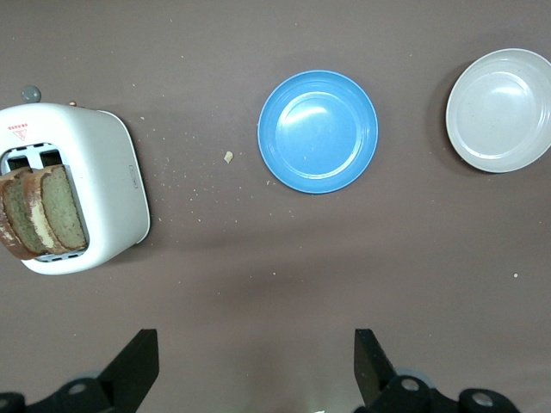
Which vertical direction in the image should the gripper move in to line up with the bread slice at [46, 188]?
Up.

right or left: which way should the toaster be moved, in this photo, to come into line with the gripper?
Right.

In the camera's frame, what displacement brings the toaster at [43, 135] to where the bread slice at [46, 188] is? Give left/right, up/down and forward/back.
2.4 centimeters to the right, 6.8 centimeters down, 2.8 centimeters back.

